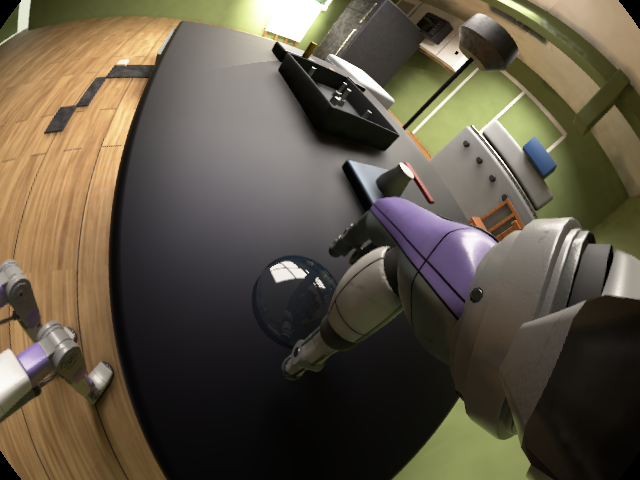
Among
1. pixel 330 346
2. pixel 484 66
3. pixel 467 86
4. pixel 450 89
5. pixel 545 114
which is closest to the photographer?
pixel 330 346

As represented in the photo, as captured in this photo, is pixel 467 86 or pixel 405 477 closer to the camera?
pixel 405 477

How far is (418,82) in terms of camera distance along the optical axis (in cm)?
401.5

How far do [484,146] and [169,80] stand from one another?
3008 millimetres

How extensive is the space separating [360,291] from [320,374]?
0.436 feet

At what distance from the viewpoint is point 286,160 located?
0.999ft

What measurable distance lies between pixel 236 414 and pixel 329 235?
0.21 meters

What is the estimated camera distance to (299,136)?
35.7 centimetres

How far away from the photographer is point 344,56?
3161 millimetres

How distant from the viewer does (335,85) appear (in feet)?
1.98

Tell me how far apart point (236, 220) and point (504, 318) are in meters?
0.22

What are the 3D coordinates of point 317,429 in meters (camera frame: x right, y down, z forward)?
(-0.002, 0.159, 0.148)

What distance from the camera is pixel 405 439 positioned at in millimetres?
175

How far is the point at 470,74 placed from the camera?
9.988ft

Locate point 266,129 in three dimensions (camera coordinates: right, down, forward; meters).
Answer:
(-0.082, -0.170, 0.320)

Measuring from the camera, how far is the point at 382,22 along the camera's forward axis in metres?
2.60

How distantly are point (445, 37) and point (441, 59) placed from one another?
0.55 metres

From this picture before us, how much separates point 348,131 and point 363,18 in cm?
415.5

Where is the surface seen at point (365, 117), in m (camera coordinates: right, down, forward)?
(0.106, -0.287, 0.481)

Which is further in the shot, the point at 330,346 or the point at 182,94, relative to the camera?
the point at 182,94

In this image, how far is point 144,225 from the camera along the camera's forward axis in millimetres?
160

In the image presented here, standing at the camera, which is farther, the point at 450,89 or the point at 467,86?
the point at 450,89

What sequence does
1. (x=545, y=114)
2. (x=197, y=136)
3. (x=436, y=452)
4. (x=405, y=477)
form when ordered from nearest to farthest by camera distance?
(x=197, y=136), (x=405, y=477), (x=436, y=452), (x=545, y=114)
